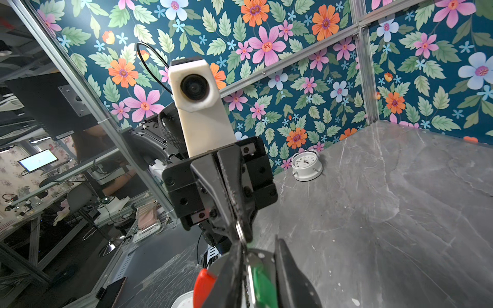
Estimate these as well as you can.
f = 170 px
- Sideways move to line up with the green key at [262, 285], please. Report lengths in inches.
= right: 0.1
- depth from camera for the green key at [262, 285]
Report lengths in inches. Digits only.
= 2.8
